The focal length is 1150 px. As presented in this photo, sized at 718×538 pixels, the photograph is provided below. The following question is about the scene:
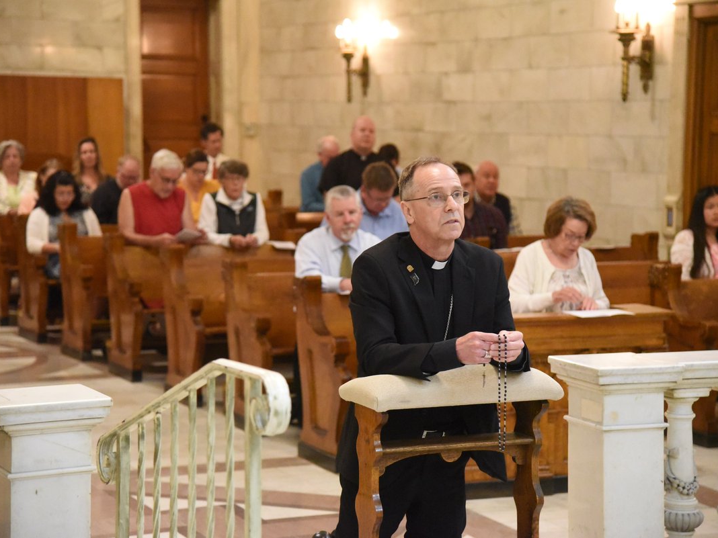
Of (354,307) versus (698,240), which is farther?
(698,240)

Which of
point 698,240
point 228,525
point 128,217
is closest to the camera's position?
point 228,525

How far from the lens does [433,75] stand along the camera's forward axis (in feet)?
38.4

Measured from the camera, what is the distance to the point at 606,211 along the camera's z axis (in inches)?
384

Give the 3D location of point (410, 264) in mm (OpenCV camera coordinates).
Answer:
(138, -13, 3082)

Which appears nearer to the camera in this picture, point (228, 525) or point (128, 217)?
point (228, 525)

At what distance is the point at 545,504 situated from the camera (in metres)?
5.16

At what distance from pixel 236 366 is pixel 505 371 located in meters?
0.71

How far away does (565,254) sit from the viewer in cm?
558

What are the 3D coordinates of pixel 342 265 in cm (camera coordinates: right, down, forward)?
(-9, -2, 616)

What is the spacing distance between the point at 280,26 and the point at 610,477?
11.5m

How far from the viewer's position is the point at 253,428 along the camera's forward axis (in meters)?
2.61

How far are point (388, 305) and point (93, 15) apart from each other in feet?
39.4

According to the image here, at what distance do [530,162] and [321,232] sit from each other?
189 inches

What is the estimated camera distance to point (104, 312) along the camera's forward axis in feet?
29.6

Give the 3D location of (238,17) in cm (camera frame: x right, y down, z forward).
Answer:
(-152, -319, 1456)

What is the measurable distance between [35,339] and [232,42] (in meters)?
6.41

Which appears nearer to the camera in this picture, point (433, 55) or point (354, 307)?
point (354, 307)

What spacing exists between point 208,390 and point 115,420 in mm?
4029

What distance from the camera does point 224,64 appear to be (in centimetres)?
1462

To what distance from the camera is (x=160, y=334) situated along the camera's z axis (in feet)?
27.6

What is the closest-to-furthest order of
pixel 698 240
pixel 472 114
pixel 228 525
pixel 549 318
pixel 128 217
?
pixel 228 525 < pixel 549 318 < pixel 698 240 < pixel 128 217 < pixel 472 114

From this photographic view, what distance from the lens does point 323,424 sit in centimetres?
594
